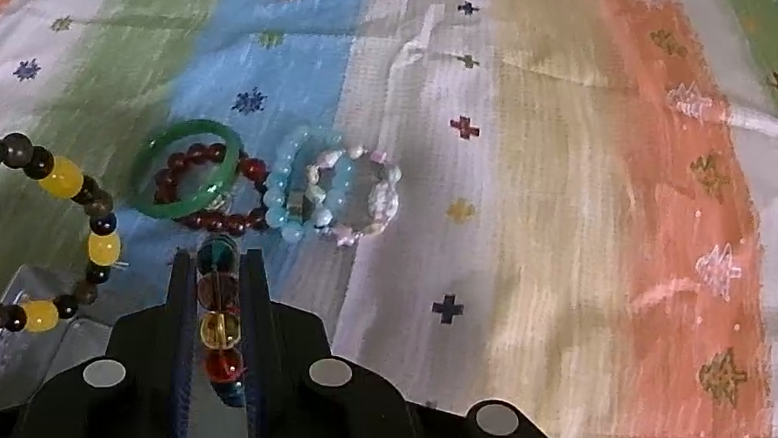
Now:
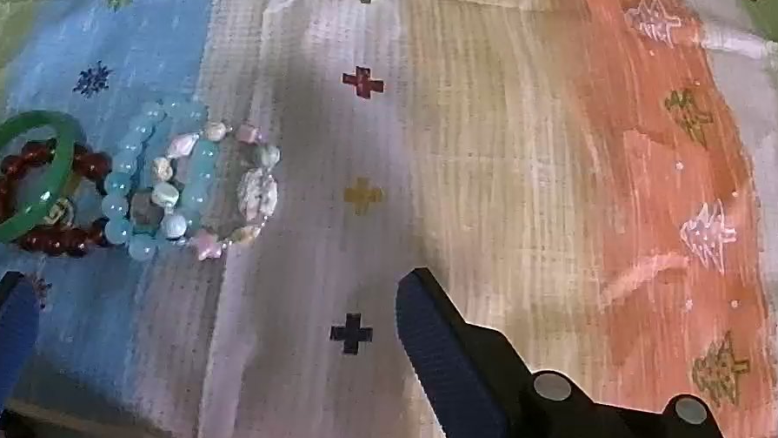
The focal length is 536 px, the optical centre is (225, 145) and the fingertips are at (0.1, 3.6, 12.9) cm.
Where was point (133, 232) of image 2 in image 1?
[287, 220]
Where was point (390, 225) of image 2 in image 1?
[479, 236]
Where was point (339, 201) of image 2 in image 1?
[443, 213]
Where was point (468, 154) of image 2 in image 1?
[538, 190]
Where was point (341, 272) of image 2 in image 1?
[441, 265]
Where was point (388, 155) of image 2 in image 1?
[480, 184]
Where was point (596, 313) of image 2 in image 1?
[626, 317]
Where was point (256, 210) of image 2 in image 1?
[382, 213]
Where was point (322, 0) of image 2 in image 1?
[436, 62]
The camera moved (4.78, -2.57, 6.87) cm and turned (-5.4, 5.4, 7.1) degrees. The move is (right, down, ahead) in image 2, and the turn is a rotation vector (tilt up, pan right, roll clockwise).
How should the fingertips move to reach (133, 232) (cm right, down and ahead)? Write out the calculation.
Match in image 1: (287, 220)
Lens distortion: small
Without the rotation = (287, 220) rotated by (5.4, -5.4, -7.1) degrees = (242, 164)
Shift in x = 242 - 133 = 109 px
Pixels from centre = 242 - 225 = 17 px
Depth = (focal length * move right - pixels from centre * move ahead) / shift = (536 * 4.78 - 17 * 6.87) / 109 = (2562.08 - 116.79) / 109 = 2445.29 / 109 = 22.4 cm
Right of the camera = (x - centre x) * depth / focal length = (133 - 225) * 22.4 / 536 = -3.8 cm
Down from the camera = (y - centre y) * depth / focal length = (232 - 145) * 22.4 / 536 = 3.6 cm
Offset = (right, down, depth) - fingertips = (-3.8, 3.6, 22.4) - (0.1, 3.6, 12.9) = (-3.9, 0.0, 9.5) cm
Between the fingers? no
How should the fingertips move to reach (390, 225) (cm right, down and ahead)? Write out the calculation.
Match in image 1: (479, 236)
Lens distortion: noticeable, but triangulation still works here
Without the rotation = (479, 236) rotated by (5.4, -5.4, -7.1) degrees = (424, 155)
Shift in y = 155 - 225 = -70 px
Pixels from centre = 155 - 145 = 10 px
Depth = (focal length * move down - pixels from centre * move ahead) / shift = (536 * (-2.57) - 10 * 6.87) / (-70) = (-1377.52 - 68.7) / (-70) = -1446.22 / (-70) = 20.7 cm
Right of the camera ≈ 6.6 cm
Down from the camera ≈ 3.3 cm
Offset = (right, down, depth) - fingertips = (6.6, 3.3, 20.7) - (0.1, 3.6, 12.9) = (6.5, -0.3, 7.8) cm
Between the fingers? no
